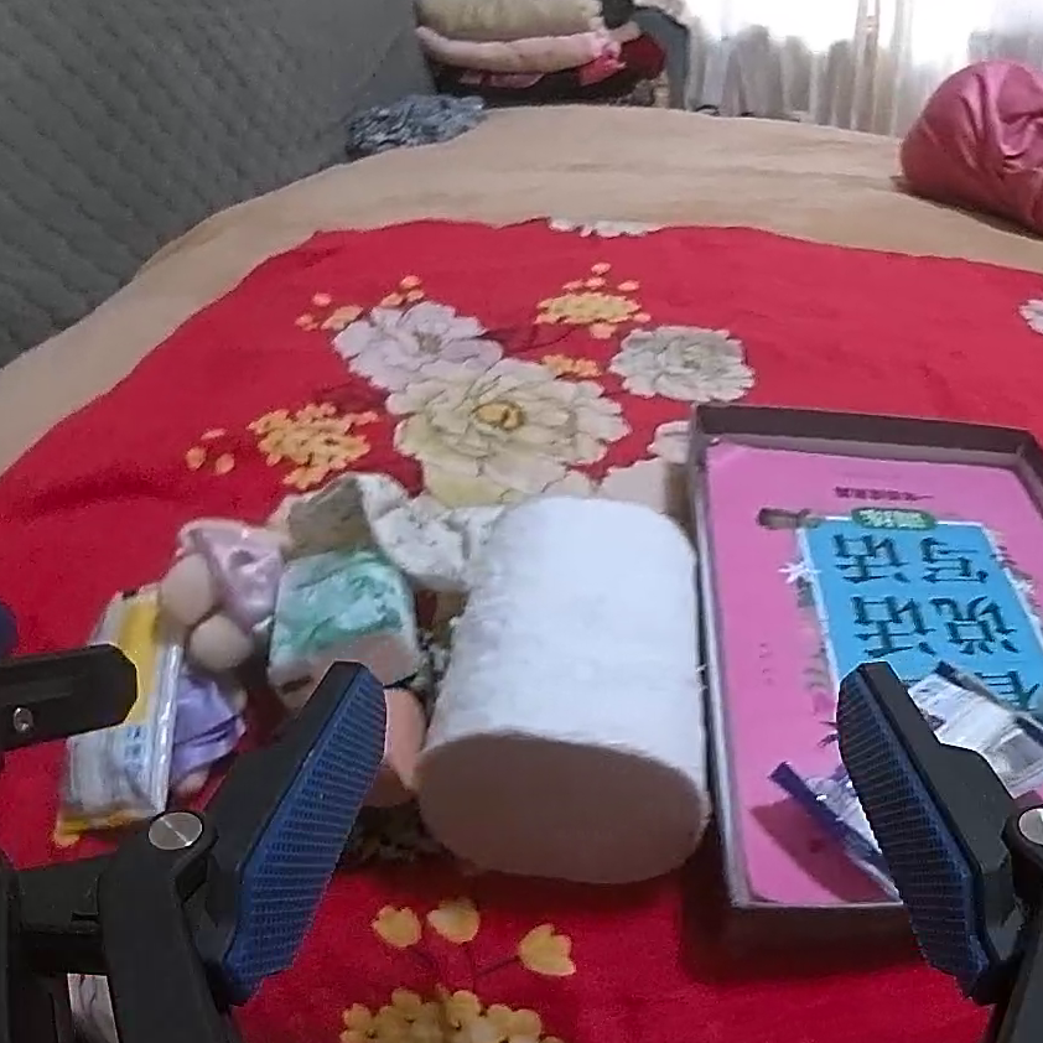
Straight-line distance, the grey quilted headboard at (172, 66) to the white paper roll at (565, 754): 111.5 cm.
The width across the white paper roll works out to 8.4 cm.
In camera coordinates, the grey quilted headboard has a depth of 85.0 cm.
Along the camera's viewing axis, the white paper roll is 20.6 cm out.
